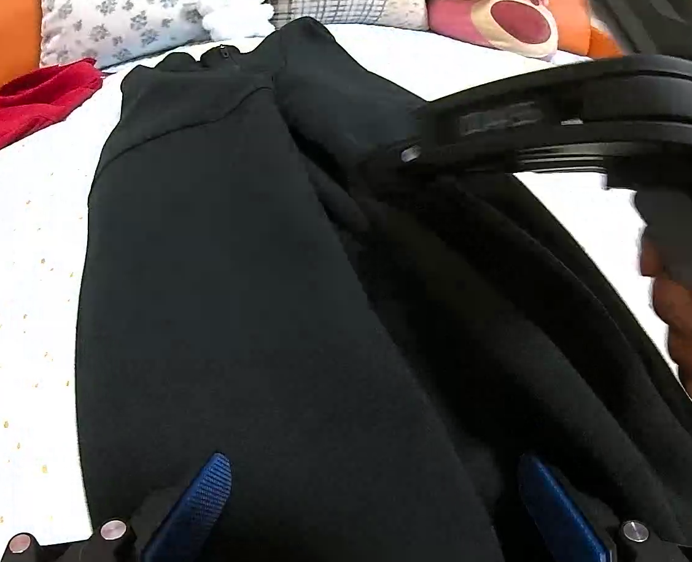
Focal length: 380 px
Operator: How far is the surface at (560,249) located from the surface at (593,459)?
(a) 5 cm
(b) 10 cm
Robot: (b) 10 cm
Operator: Identify the one closer to the camera: the surface at (229,429) or the surface at (243,288).
(a) the surface at (243,288)
(b) the surface at (229,429)
Robot: (b) the surface at (229,429)
Operator: Could you estimate how far the surface at (333,148) is from the camera?
(a) 71 cm
(b) 9 cm
(c) 36 cm
(d) 18 cm
Robot: (d) 18 cm
